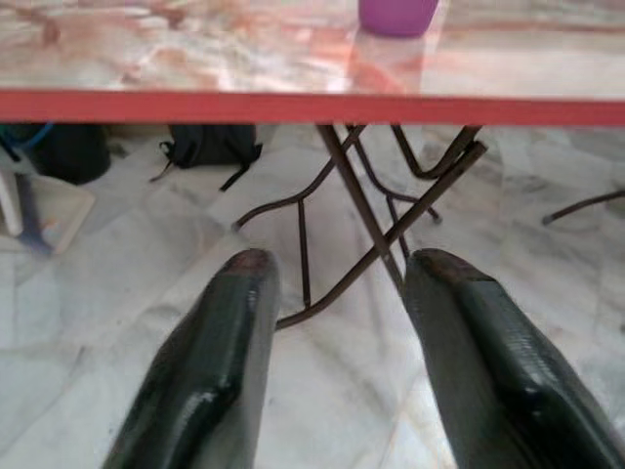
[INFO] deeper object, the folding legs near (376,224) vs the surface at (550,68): The folding legs near (376,224).
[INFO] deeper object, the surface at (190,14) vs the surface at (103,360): The surface at (103,360).
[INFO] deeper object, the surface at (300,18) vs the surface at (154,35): The surface at (300,18).
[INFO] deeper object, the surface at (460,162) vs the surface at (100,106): The surface at (460,162).
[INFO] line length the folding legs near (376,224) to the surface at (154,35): 44 cm.
